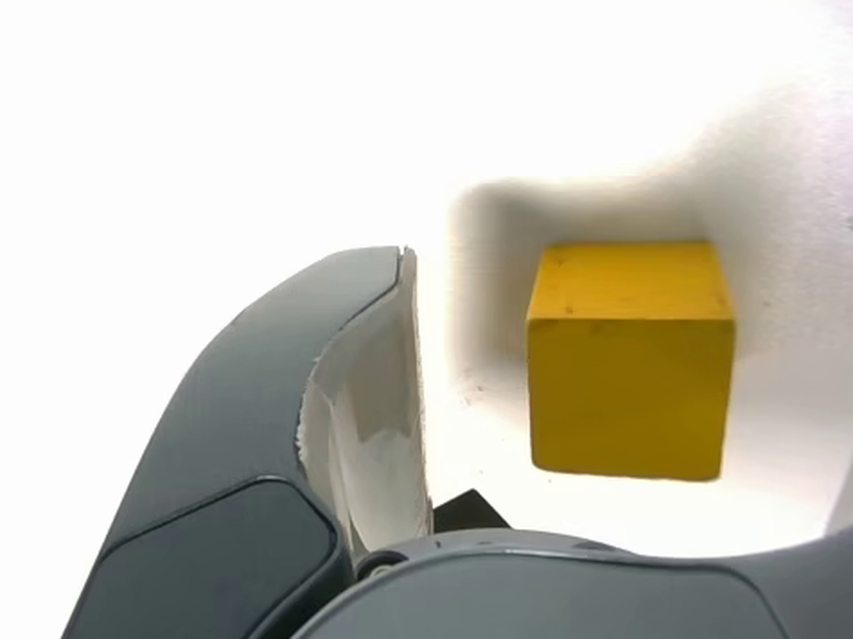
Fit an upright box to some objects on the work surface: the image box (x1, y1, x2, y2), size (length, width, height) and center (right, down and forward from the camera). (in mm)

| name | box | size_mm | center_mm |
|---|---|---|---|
| yellow cube | [528, 242, 734, 481] | [40, 39, 40] | [46, 7, 163] |

